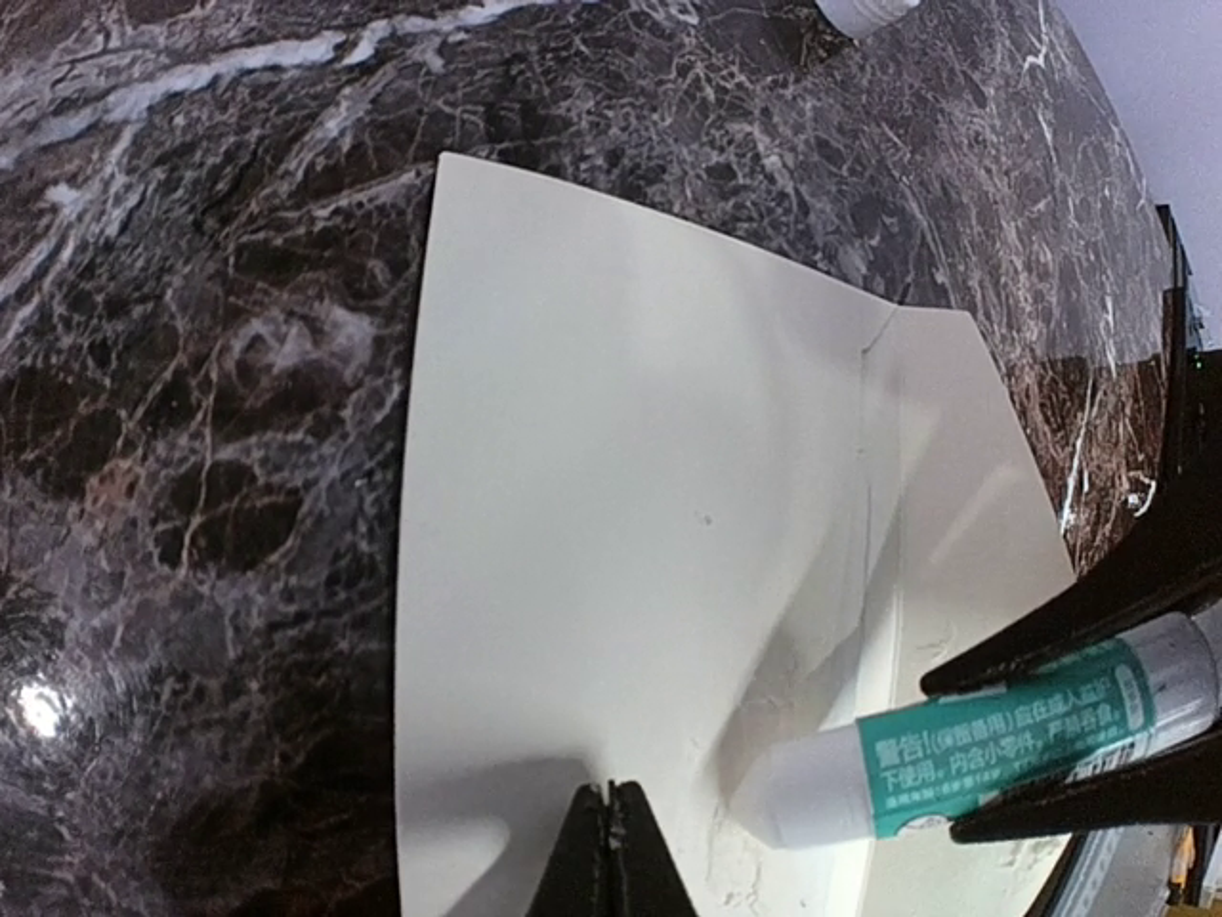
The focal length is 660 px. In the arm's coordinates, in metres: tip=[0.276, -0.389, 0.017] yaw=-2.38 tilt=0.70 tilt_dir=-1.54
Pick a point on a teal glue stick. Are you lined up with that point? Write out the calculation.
Teal glue stick: pixel (1127, 698)
Going straight down, the gripper lands at: (596, 799)
Gap right in the image ≈ 0.060 m
Gap up in the image ≈ 0.014 m
Image right, in the arm's axes = (cos(yaw), sin(yaw)) = (cos(-2.38), sin(-2.38)) = (-0.724, -0.690)
Image up, in the arm's axes = (-sin(yaw), cos(yaw)) = (0.690, -0.724)
Move = gap right * image right + gap up * image up = 0.060 * (-0.724, -0.690) + 0.014 * (0.690, -0.724) = (-0.034, -0.052) m
New position = tip + move = (0.276, -0.389) + (-0.034, -0.052) = (0.242, -0.441) m
Distance to move = sqrt((-0.034)^2 + (-0.052)^2) = 0.062 m
Lined up (within 0.02 m)? 0.062 >= 0.02, so no
